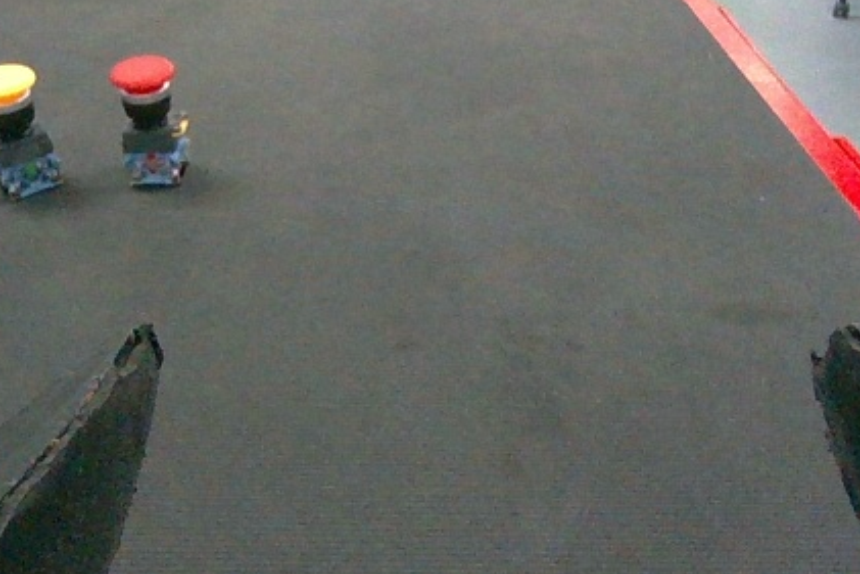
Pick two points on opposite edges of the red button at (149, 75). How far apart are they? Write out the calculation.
Actual size: about 3.8 cm
Endpoints: (111, 75), (174, 75)
Apparent size = 174 - 111 = 63 px
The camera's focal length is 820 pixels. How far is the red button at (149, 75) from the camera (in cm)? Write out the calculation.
Distance from the camera = focal length * actual size / apparent size = 820 * 3.8 / 63 = 49.5 cm
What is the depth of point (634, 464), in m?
0.347
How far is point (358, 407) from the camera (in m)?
0.372
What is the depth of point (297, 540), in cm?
31.6
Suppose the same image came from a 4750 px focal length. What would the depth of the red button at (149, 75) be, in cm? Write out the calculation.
Distance from the camera = focal length * actual size / apparent size = 4750 * 3.8 / 63 = 286.5 cm
